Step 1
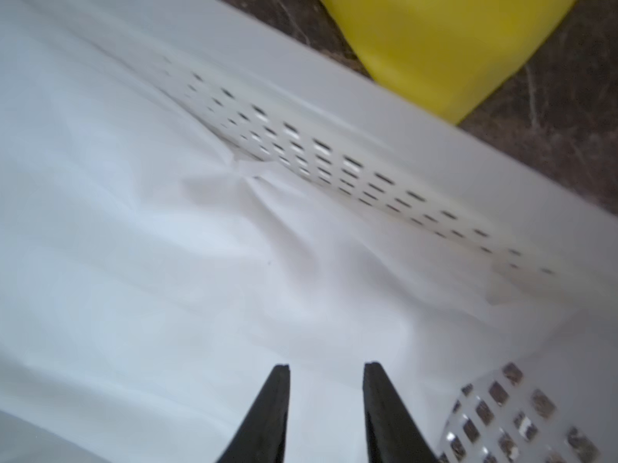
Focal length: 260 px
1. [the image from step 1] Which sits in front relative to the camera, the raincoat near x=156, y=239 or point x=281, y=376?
Point x=281, y=376
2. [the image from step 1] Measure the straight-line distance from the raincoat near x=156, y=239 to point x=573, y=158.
24.4 centimetres
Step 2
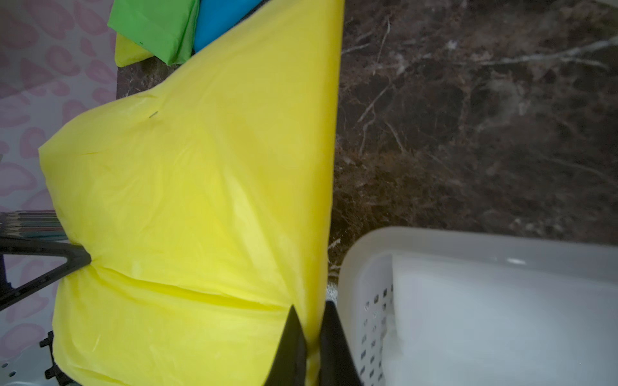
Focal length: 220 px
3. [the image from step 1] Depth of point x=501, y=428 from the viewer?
12.2 centimetres
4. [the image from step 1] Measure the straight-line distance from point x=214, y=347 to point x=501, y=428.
16.7 centimetres
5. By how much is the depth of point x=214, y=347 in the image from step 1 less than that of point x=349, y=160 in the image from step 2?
7.1 centimetres
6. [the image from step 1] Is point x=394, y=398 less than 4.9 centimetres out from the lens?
No
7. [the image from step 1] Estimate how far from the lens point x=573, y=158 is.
14.0 centimetres
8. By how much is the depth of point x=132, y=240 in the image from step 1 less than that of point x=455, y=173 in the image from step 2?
3.6 centimetres
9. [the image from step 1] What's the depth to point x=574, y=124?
13.7 centimetres
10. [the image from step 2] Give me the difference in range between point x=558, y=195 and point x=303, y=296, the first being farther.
8.2 centimetres
